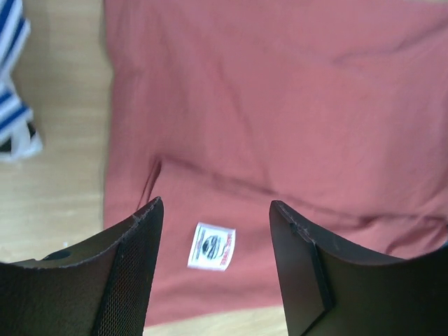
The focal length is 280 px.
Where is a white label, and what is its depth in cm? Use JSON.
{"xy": [213, 241], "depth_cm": 27.5}
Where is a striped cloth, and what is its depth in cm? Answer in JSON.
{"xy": [21, 143], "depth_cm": 18.2}
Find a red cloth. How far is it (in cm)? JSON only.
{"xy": [309, 104], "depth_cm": 29.3}
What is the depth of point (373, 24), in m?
0.307
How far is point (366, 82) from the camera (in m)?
0.319
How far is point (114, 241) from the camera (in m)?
0.085
